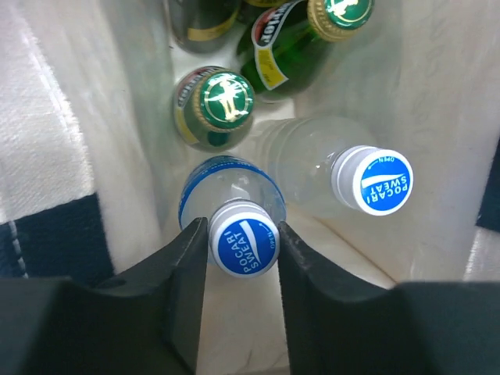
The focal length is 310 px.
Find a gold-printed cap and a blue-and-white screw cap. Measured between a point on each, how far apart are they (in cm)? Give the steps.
Gold-printed cap: at (336, 19), depth ≈ 13.7 cm
Blue-and-white screw cap: at (372, 177), depth ≈ 13.2 cm
Offset in the image plane ≈ 7.3 cm
Depth offset = 13.7 - 13.2 = 0.5 cm
Straight-line distance = √(offset in the image plane² + depth offset²) = √(7.3² + 0.5²) = 7.3 cm
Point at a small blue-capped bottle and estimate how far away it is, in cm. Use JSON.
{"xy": [226, 191], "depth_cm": 16.1}
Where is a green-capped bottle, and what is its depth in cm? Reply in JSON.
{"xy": [212, 98], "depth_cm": 13.4}
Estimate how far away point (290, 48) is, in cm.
18.4
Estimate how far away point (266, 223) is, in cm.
12.7
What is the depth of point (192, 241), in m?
0.112
